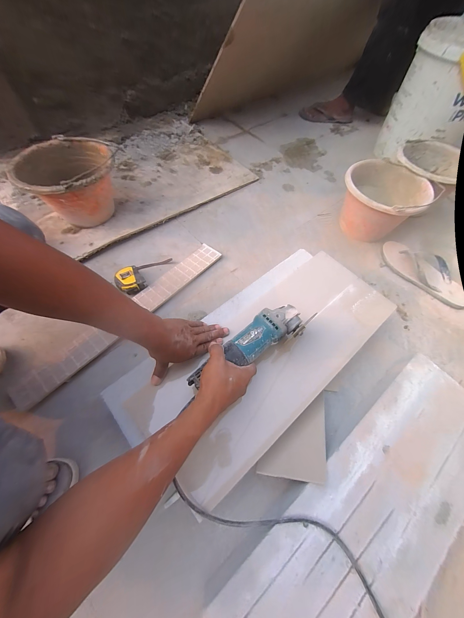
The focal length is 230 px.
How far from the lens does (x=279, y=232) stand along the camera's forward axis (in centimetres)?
79.9

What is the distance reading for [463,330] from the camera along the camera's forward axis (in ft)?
2.062

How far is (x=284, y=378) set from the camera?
0.505 m

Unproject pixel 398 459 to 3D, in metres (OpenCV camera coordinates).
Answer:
(0.294, 0.266, 0.412)

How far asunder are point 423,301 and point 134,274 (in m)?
0.819

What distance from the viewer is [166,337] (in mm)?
384

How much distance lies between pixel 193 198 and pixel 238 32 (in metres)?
0.507

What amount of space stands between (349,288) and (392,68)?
3.630 feet

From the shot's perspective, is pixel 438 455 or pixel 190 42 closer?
pixel 438 455

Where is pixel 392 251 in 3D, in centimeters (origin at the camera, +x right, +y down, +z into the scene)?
(51.1, -18.2, 74.1)

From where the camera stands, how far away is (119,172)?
874 millimetres

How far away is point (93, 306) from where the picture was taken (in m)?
0.293

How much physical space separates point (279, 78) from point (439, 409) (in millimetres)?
1529

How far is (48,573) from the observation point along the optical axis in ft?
0.638

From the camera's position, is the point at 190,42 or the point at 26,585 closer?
the point at 26,585

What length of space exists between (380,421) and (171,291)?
0.552m

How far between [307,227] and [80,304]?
74.7cm

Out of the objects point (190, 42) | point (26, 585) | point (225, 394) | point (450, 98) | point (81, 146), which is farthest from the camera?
point (190, 42)

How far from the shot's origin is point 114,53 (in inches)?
33.45

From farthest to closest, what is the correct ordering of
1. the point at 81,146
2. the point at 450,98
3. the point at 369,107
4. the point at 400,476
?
1. the point at 369,107
2. the point at 450,98
3. the point at 81,146
4. the point at 400,476

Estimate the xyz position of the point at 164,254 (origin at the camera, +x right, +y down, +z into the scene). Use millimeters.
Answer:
(-208, -168, 715)

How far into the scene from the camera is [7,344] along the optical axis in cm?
55.5

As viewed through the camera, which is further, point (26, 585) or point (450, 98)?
point (450, 98)
